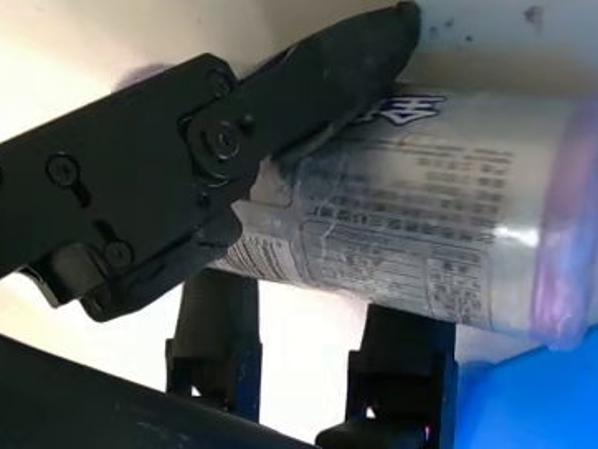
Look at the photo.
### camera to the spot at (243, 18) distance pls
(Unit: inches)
6.1 in.

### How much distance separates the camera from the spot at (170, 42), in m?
0.172 m.

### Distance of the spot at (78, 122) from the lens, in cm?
7.7 cm.

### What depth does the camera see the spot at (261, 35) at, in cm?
15.5 cm.

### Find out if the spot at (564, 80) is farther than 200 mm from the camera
No.

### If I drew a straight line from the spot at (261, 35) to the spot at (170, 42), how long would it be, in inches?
1.2 in.

